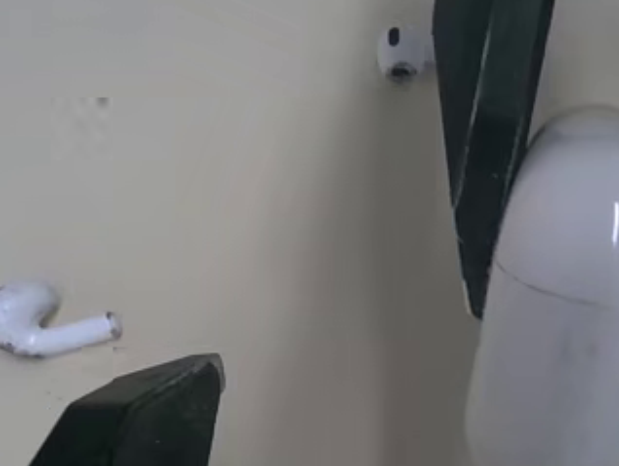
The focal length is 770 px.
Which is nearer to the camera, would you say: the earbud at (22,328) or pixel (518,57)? pixel (518,57)
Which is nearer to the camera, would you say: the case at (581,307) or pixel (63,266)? the case at (581,307)
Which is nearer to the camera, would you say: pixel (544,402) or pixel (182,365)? pixel (544,402)
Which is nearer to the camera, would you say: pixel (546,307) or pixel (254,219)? pixel (546,307)
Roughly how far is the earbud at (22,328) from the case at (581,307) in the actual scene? approximately 14.3 cm
